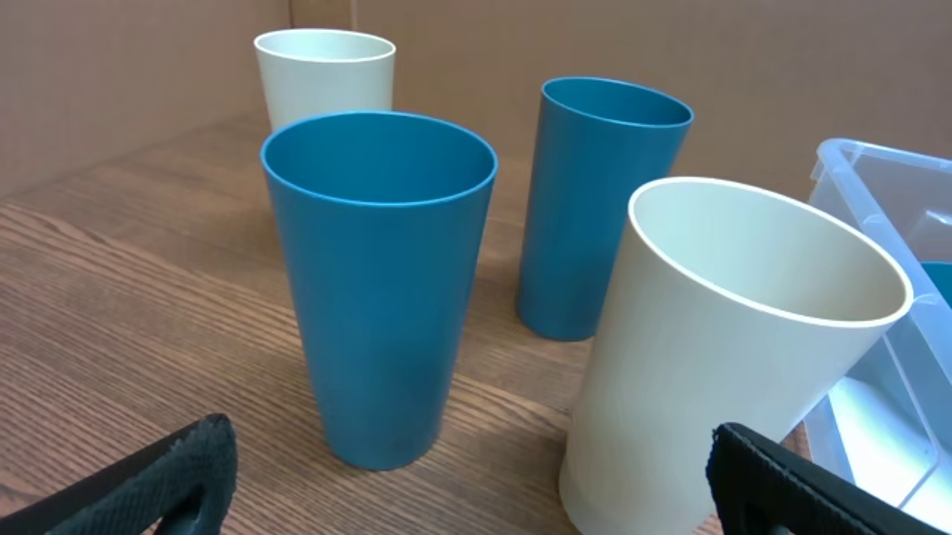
1. Teleop check — nudging the hand 9 in forward, would it still be short of the blue cup at pixel 381,176? Write 1 for yes and 0 for no.
0
2. For alignment with the blue cup at pixel 381,176, how much vertical motion in the tool frame does the gripper need in inches? Just the number. Positive means down.
-0.4
3. Should the hand be moved left or right to match up with the blue cup at pixel 381,176?
left
